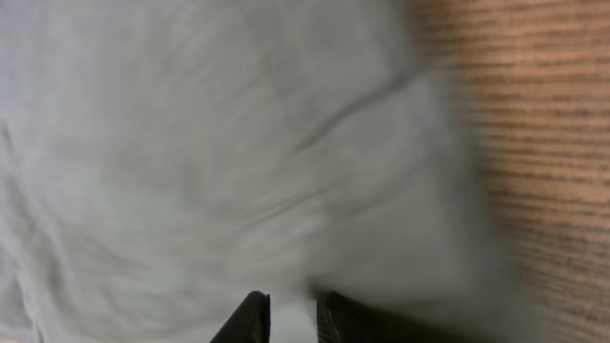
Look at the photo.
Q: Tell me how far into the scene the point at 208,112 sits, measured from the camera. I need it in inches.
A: About 5.0 in from the camera.
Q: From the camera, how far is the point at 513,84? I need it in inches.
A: The point at 513,84 sits about 3.1 in away.
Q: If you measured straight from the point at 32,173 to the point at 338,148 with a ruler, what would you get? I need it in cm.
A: Roughly 21.7 cm.
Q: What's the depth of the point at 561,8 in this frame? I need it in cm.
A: Around 7.2 cm.
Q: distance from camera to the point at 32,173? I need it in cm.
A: 21.8 cm.
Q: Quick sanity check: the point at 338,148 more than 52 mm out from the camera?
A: Yes.
